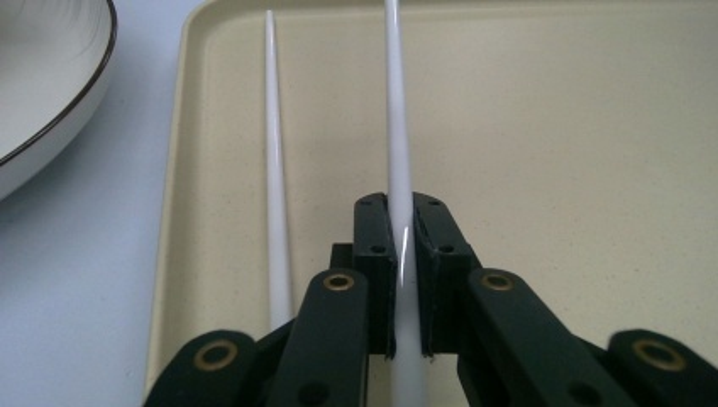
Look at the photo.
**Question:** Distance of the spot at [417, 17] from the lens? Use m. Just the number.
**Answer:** 0.207

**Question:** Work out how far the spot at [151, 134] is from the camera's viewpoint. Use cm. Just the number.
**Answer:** 14.7

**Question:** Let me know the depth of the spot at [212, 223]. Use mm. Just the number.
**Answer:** 123

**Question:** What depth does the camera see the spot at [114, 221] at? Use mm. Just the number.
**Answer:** 124

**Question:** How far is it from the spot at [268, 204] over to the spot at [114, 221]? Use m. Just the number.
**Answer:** 0.052

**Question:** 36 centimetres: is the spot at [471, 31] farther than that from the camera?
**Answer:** no

